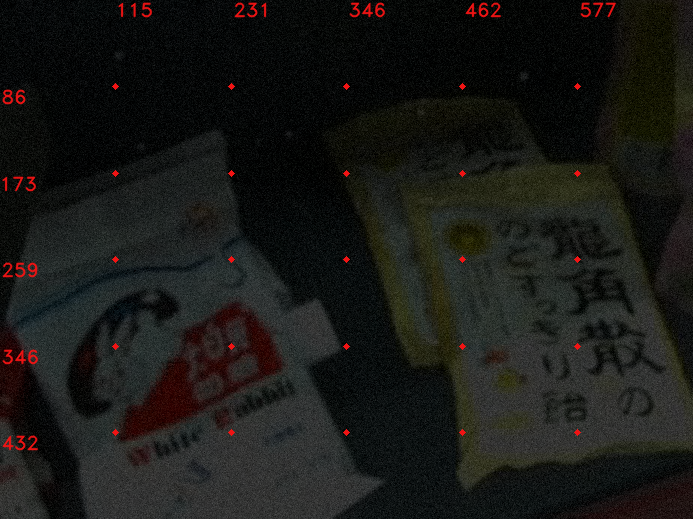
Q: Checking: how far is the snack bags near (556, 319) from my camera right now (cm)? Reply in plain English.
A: 54.2 centimetres, roughly.
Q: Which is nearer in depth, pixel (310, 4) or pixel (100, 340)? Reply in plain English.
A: It's pixel (100, 340).
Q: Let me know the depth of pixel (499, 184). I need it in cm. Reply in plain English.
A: Depth: 60.2 centimetres.
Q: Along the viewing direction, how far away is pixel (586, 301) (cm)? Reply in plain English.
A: 55.0 centimetres from the camera.
